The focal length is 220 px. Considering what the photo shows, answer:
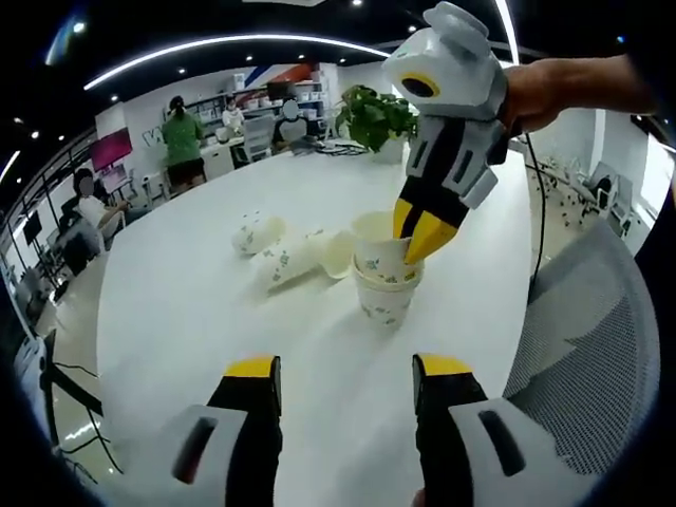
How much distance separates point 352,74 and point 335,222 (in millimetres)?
6426

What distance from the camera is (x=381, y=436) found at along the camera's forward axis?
159 millimetres

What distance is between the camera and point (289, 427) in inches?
6.70

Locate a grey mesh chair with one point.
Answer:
[586,349]

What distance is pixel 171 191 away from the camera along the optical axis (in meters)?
1.697

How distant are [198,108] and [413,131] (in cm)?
470.5

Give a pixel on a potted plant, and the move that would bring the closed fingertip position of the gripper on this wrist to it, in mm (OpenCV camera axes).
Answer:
(375, 118), offset (112, -518, 541)

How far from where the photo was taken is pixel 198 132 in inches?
66.28

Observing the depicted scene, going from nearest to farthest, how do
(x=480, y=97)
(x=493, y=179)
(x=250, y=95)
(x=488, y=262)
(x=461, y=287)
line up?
(x=480, y=97) < (x=493, y=179) < (x=461, y=287) < (x=488, y=262) < (x=250, y=95)

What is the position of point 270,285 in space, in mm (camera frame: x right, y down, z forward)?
(-104, 44, 306)

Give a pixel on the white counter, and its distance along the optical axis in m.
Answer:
(190, 306), 0.301 m

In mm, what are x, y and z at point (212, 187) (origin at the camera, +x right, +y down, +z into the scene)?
(-555, -286, 805)

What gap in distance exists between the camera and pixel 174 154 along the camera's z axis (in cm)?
151.7

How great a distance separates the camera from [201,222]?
547 mm

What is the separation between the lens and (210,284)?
1.121 feet

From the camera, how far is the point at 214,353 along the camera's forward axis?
238mm

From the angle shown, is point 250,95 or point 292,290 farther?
point 250,95

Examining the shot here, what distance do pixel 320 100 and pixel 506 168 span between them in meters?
5.564

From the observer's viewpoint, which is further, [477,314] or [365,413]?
[477,314]
